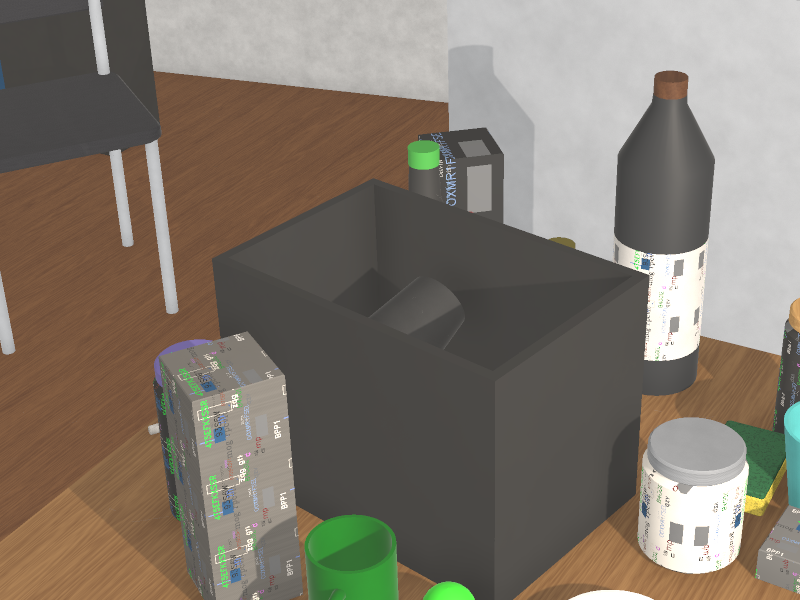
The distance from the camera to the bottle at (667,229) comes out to 1.30m.
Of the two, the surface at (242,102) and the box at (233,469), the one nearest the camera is the box at (233,469).
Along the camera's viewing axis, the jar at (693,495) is 1.12m out.
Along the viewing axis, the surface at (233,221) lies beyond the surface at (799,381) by 2.48m.
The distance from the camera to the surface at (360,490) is 1.19m.
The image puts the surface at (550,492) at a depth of 1.14m.
